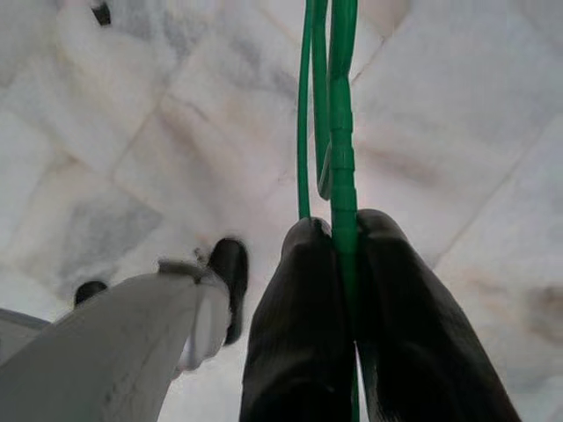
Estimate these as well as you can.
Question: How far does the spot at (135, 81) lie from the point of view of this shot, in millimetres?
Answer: 676 mm.

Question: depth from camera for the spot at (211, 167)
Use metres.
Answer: 0.671 m.

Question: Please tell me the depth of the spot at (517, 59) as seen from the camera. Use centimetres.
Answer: 64.5 cm.

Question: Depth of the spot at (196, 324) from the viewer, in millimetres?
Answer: 341 mm.

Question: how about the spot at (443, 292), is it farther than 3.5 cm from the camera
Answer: Yes.

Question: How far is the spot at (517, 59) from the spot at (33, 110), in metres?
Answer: 0.913 m.

